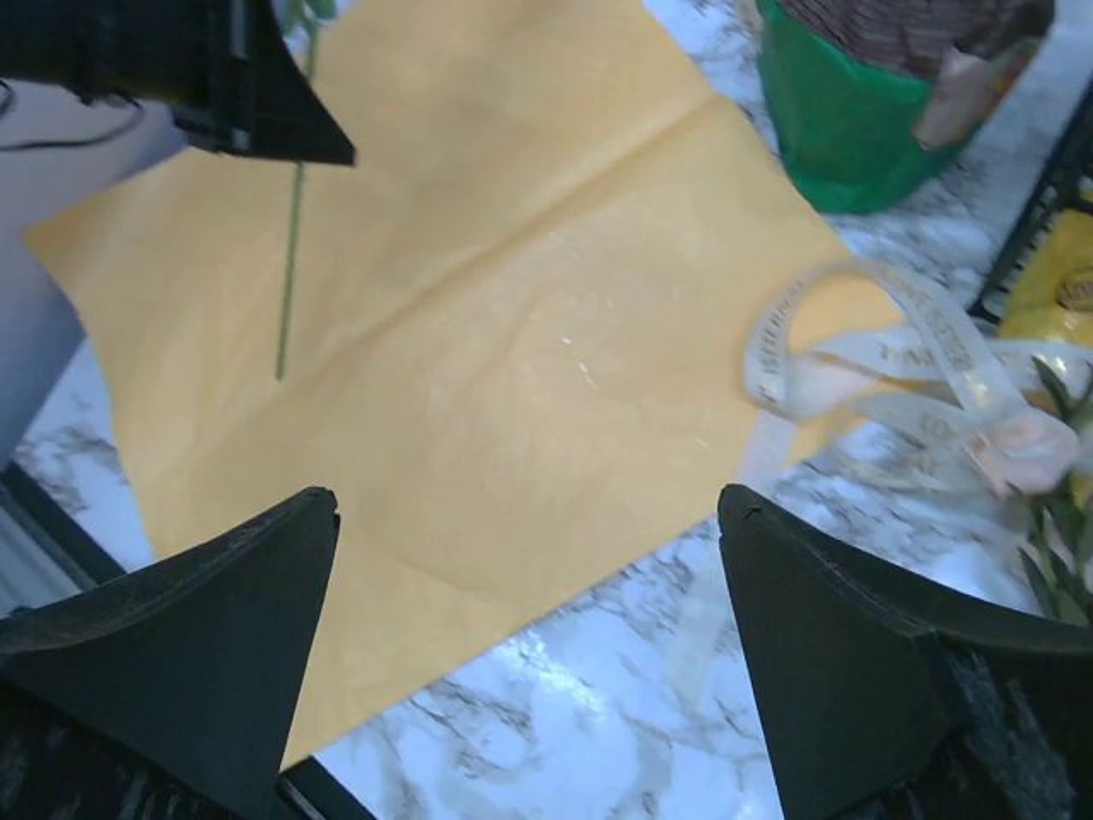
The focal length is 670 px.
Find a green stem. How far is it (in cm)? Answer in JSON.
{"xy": [313, 26], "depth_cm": 60.5}
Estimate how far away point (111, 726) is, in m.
0.073
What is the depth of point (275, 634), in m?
0.115
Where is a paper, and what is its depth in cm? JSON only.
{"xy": [552, 251], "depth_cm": 48.4}
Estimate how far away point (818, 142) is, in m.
0.390
